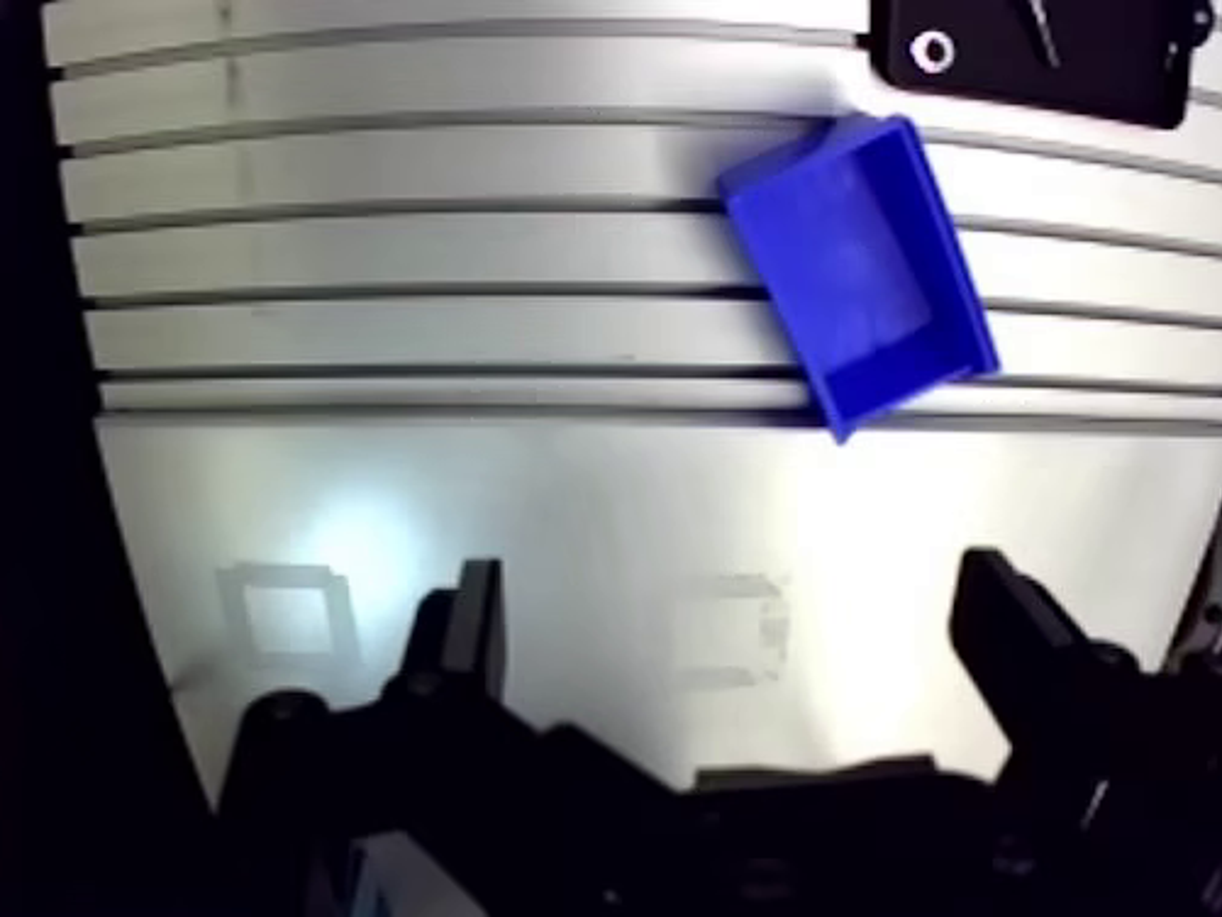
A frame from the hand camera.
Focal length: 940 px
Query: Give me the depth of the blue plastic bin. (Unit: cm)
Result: 50.5
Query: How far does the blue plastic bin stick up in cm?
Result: 7.3
